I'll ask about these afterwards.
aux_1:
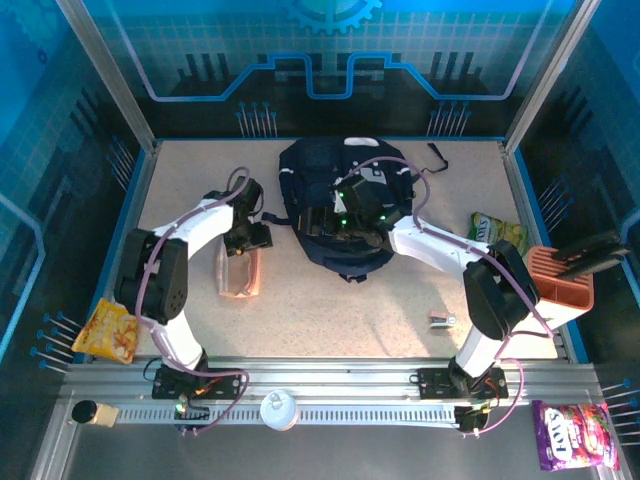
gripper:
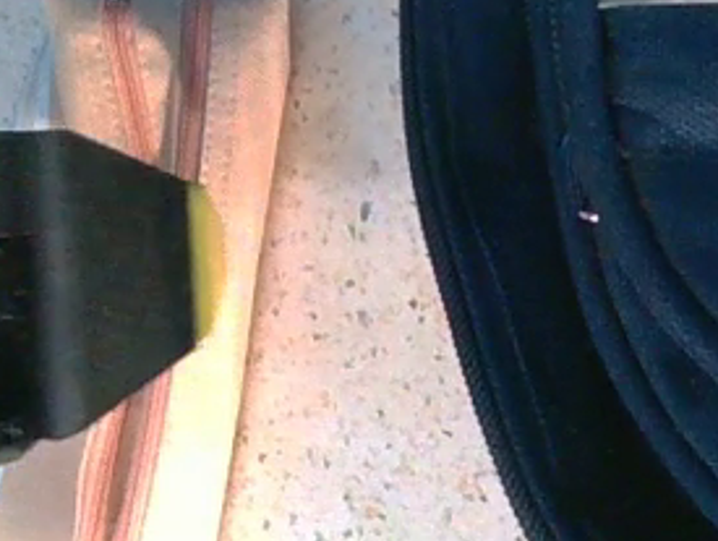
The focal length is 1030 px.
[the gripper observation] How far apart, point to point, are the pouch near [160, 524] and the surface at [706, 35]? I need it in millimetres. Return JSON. {"answer_mm": 233}
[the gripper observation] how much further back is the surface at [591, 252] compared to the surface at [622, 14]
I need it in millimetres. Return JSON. {"answer_mm": 20}
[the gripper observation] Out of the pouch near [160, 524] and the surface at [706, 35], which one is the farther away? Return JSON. {"answer": "pouch near [160, 524]"}
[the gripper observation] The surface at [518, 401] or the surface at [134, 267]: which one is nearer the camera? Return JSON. {"answer": "surface at [518, 401]"}
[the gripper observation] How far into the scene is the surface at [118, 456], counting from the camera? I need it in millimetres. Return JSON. {"answer_mm": 294}
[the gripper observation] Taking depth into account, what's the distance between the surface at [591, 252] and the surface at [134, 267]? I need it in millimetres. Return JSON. {"answer_mm": 100}
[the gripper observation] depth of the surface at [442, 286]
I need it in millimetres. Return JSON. {"answer_mm": 167}
